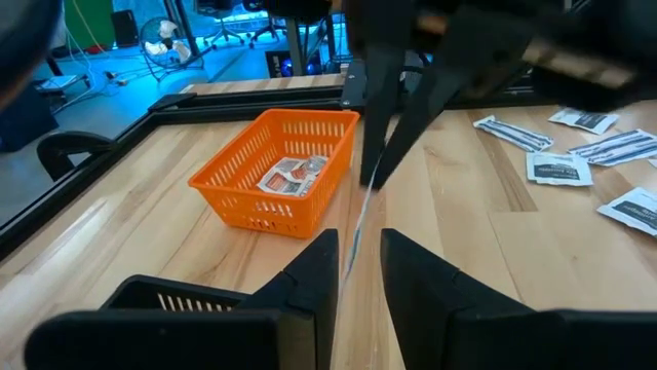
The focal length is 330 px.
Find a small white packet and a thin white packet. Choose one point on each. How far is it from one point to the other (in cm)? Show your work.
Small white packet: pixel (552, 169), depth ~ 33.7 cm
Thin white packet: pixel (530, 140), depth ~ 38.5 cm
Gap in the image plane ~ 3.7 cm
Depth gap = 38.5 - 33.7 = 4.8 cm
Distance = sqrt(gap in the image plane**2 + depth gap**2) = sqrt(3.7**2 + 4.8**2) = 6.1 cm
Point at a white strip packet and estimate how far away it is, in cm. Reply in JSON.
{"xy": [628, 147], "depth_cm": 35.1}
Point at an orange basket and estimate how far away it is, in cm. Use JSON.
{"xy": [291, 133], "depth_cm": 39.6}
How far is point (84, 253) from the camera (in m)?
0.31
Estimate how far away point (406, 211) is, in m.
0.31
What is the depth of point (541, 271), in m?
0.24
